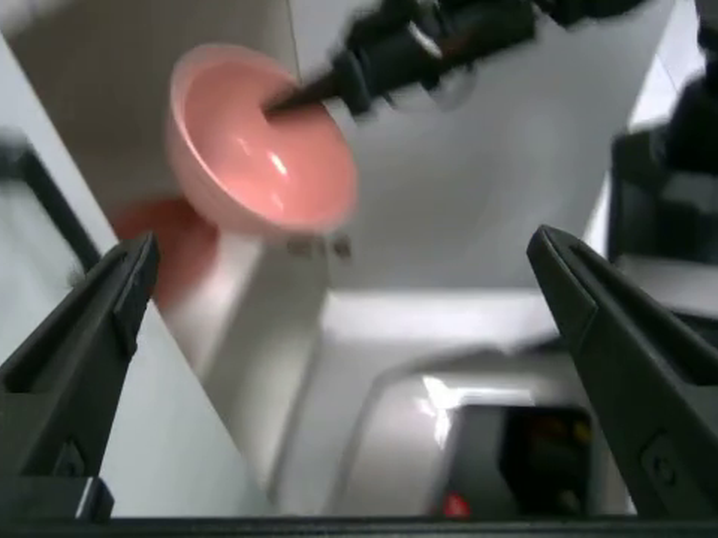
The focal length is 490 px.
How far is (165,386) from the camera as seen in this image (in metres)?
0.32

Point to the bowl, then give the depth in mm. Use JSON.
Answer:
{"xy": [262, 135], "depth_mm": 413}

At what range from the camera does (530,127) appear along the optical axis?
0.63 m

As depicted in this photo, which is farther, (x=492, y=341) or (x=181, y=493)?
(x=492, y=341)

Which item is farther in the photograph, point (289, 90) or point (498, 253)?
point (498, 253)

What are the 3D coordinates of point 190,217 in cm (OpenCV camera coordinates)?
(-19.4, -6.0, 55.3)

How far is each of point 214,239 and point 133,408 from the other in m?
0.28

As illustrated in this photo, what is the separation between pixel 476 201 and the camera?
71.0 centimetres

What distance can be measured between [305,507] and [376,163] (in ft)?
1.69

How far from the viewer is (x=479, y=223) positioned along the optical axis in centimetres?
73.8

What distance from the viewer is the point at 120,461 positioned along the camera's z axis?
0.890 feet

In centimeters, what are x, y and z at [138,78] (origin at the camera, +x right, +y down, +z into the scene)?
(-28.9, -25.1, 62.2)

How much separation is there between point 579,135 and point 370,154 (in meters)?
0.26

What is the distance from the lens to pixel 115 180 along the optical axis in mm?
644

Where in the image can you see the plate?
(163,239)

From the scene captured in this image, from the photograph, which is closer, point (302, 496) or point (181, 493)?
point (181, 493)

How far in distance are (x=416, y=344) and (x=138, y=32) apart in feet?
2.23

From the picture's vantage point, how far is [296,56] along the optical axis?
57.6 centimetres

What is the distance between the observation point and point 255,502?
525 millimetres
